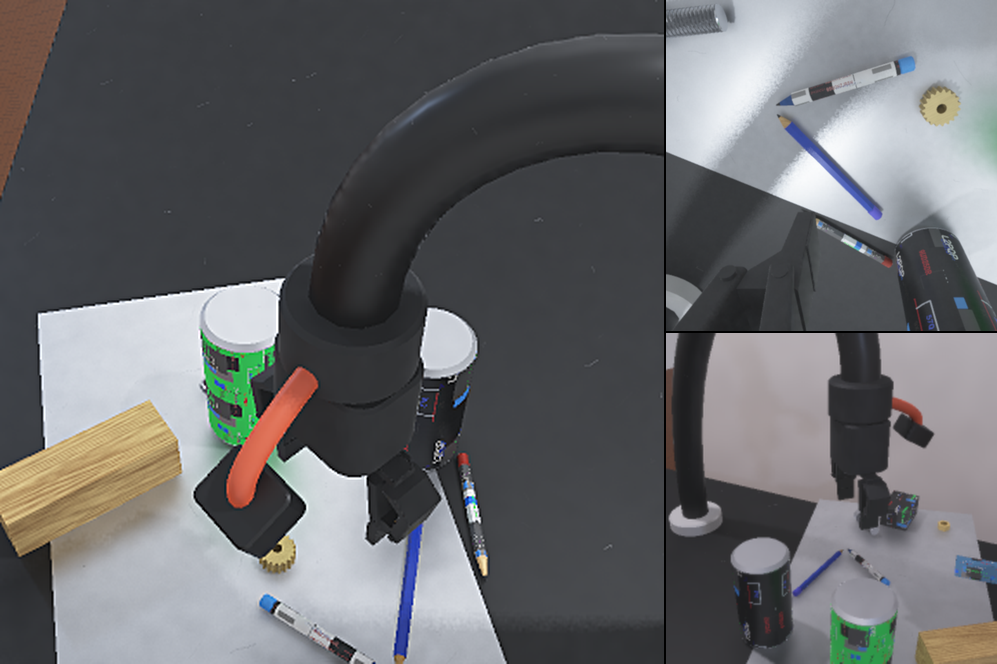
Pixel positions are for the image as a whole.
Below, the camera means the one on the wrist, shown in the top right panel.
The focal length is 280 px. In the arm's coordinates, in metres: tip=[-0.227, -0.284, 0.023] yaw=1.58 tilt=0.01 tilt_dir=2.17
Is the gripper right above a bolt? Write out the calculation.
Bolt: pixel (670, 24)
Going straight down, the gripper lands at: (880, 123)
Offset right in the image ≈ -0.129 m
Offset up in the image ≈ 0.077 m
Image right, in the arm's axes = (cos(yaw), sin(yaw)) = (cos(1.58), sin(1.58)) = (-0.009, 1.000)
Image up, in the arm's axes = (-sin(yaw), cos(yaw)) = (-1.000, -0.009)
Move = offset right · image right + offset up · image up = -0.129 · (-0.009, 1.000) + 0.077 · (-1.000, -0.009) = (-0.076, -0.130) m
New position = tip + move = (-0.227, -0.284) + (-0.076, -0.130) = (-0.303, -0.414) m
Distance to move = √((-0.076)² + (-0.130)²) = 0.151 m
Lined up (within 0.02 m)? 0.151 ≥ 0.02, so no
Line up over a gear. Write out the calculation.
Gear: pixel (944, 109)
Going straight down, the gripper lands at: (880, 123)
Offset right in the image ≈ 0.045 m
Offset up in the image ≈ 0.012 m
Image right, in the arm's axes = (cos(yaw), sin(yaw)) = (cos(1.58), sin(1.58)) = (-0.009, 1.000)
Image up, in the arm's axes = (-sin(yaw), cos(yaw)) = (-1.000, -0.009)
Move = offset right · image right + offset up · image up = 0.045 · (-0.009, 1.000) + 0.012 · (-1.000, -0.009) = (-0.012, 0.045) m
New position = tip + move = (-0.227, -0.284) + (-0.012, 0.045) = (-0.239, -0.239) m
Distance to move = √((-0.012)² + 0.045²) = 0.047 m
Lined up already (within 0.02 m)? 0.047 ≥ 0.02, so no
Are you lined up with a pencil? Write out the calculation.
Pencil: pixel (829, 167)
Going straight down, the gripper lands at: (880, 123)
Offset right in the image ≈ -0.042 m
Offset up in the image ≈ -0.032 m
Image right, in the arm's axes = (cos(yaw), sin(yaw)) = (cos(1.58), sin(1.58)) = (-0.009, 1.000)
Image up, in the arm's axes = (-sin(yaw), cos(yaw)) = (-1.000, -0.009)
Move = offset right · image right + offset up · image up = -0.042 · (-0.009, 1.000) + (-0.032) · (-1.000, -0.009) = (0.032, -0.042) m
New position = tip + move = (-0.227, -0.284) + (0.032, -0.042) = (-0.195, -0.326) m
Distance to move = √(0.032² + (-0.042)²) = 0.053 m
Lined up (within 0.02 m)? 0.053 ≥ 0.02, so no
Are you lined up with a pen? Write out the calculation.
Pen: pixel (850, 82)
Going straight down, the gripper lands at: (880, 123)
Offset right in the image ≈ -0.022 m
Offset up in the image ≈ 0.035 m
Image right, in the arm's axes = (cos(yaw), sin(yaw)) = (cos(1.58), sin(1.58)) = (-0.009, 1.000)
Image up, in the arm's axes = (-sin(yaw), cos(yaw)) = (-1.000, -0.009)
Move = offset right · image right + offset up · image up = -0.022 · (-0.009, 1.000) + 0.035 · (-1.000, -0.009) = (-0.035, -0.022) m
New position = tip + move = (-0.227, -0.284) + (-0.035, -0.022) = (-0.262, -0.306) m
Distance to move = √((-0.035)² + (-0.022)²) = 0.041 m
Lined up (within 0.02 m)? 0.041 ≥ 0.02, so no
